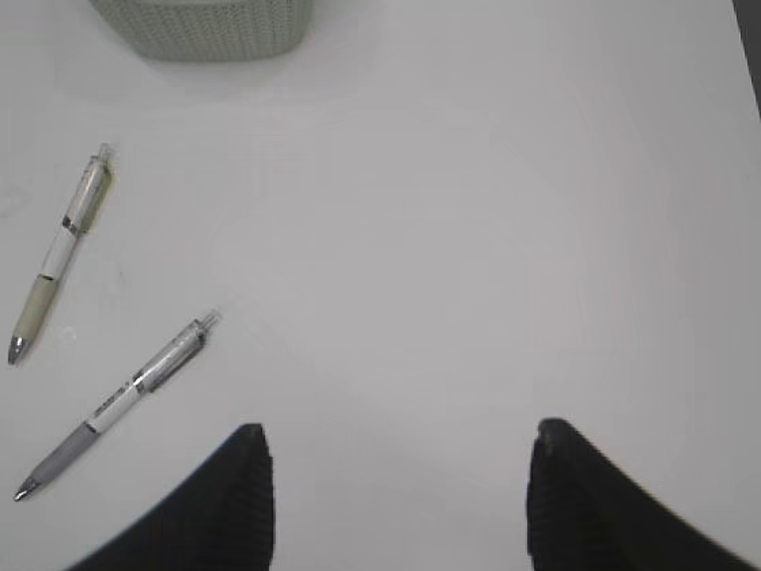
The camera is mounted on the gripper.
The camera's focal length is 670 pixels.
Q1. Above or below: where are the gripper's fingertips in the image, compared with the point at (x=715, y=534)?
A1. Above

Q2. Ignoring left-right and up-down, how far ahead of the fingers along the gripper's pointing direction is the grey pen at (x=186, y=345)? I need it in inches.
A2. 10.2in

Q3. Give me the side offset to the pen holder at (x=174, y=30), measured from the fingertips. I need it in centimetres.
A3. 13.1cm to the left

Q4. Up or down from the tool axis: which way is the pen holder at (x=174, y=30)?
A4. Up

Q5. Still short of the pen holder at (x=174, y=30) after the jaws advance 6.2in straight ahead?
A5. Yes

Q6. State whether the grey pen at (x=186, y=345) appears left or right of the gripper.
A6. Left

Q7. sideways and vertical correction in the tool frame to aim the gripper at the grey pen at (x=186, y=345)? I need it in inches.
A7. 4.8in to the left, then 4.7in down

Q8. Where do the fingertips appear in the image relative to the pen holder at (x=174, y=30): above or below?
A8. Below

